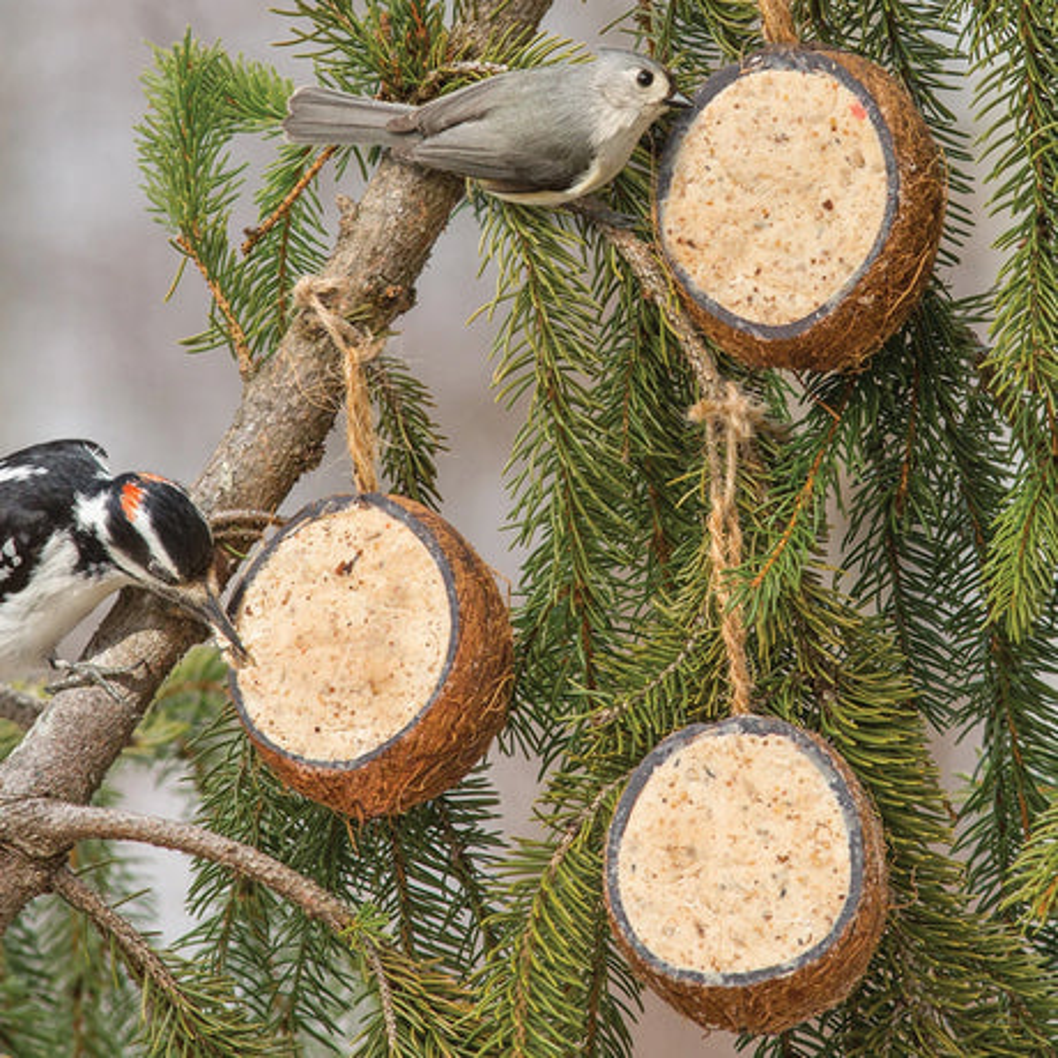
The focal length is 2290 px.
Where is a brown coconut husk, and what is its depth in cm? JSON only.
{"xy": [440, 707], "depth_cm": 80.1}
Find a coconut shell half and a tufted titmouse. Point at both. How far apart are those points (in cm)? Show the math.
Coconut shell half: at (801, 208), depth: about 80.1 cm
Tufted titmouse: at (509, 125), depth: about 85.5 cm
Offset across the image: about 11.0 cm
Depth offset = 85.5 - 80.1 = 5.4 cm
Straight-line distance = sqrt(offset across the image^2 + depth offset^2) = sqrt(11.0^2 + 5.4^2) = 12.3 cm
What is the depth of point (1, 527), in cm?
99.1
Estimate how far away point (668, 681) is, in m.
0.820
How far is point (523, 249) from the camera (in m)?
0.872
